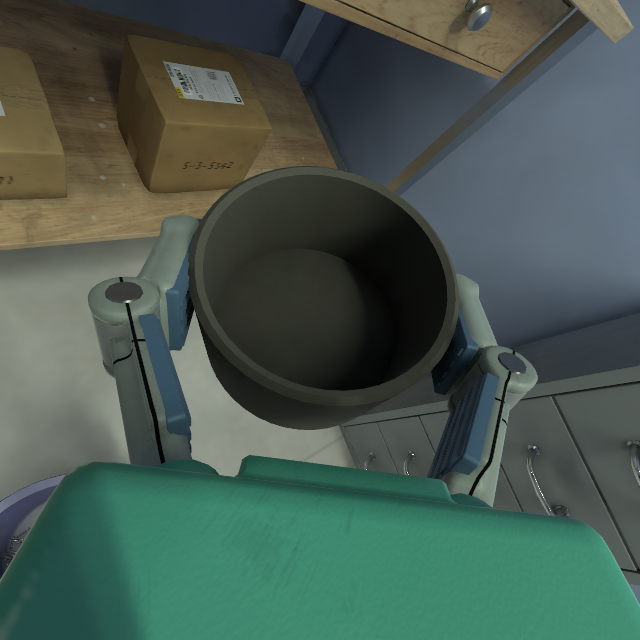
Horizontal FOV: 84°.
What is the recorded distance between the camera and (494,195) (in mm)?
977

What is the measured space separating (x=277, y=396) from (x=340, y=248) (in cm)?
8.7

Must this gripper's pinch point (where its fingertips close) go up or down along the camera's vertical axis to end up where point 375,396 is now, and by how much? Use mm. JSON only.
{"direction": "down", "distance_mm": 33}

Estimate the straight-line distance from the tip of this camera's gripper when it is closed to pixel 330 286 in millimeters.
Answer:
31

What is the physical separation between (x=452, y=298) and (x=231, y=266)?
3.30 inches

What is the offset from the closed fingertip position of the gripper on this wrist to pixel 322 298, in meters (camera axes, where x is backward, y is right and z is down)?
(-0.027, 0.000, 0.004)

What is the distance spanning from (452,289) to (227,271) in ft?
0.275

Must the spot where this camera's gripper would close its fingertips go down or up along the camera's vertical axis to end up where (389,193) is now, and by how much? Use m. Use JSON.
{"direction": "up", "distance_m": 0.032}

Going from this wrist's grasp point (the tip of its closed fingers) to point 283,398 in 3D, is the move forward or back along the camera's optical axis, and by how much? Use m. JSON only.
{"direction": "back", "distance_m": 0.034}

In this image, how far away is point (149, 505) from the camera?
3.8 centimetres

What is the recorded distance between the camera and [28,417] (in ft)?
2.256

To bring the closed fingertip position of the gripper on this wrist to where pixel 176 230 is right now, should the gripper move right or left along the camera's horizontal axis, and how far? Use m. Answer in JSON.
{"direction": "left", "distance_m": 0.045}

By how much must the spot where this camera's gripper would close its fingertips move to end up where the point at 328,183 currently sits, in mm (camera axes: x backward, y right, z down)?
(0, 2, -36)

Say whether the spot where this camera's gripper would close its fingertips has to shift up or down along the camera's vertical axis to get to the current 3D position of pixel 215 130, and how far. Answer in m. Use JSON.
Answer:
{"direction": "up", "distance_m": 0.335}

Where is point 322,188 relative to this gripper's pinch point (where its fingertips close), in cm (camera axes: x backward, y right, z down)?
(-0.3, 0.0, -3.5)

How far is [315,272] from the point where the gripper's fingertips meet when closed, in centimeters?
3.3

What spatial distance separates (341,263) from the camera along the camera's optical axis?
0.536 ft

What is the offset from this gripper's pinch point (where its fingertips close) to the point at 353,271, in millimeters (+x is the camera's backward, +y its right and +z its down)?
(-36, 14, -9)

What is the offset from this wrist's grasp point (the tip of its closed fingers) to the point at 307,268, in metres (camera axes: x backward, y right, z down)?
(-0.032, -0.007, -0.010)

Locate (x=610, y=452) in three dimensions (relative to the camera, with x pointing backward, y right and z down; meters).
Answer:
(-0.537, 0.443, 0.202)
